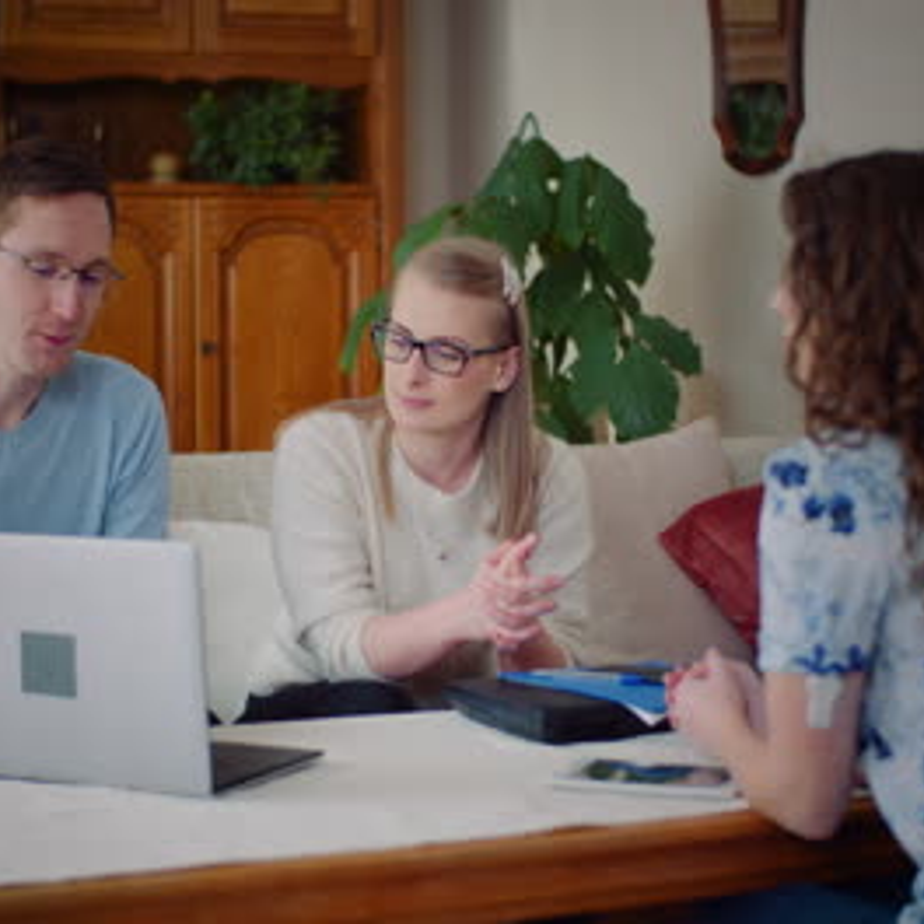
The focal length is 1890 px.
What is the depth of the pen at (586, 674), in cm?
177.3
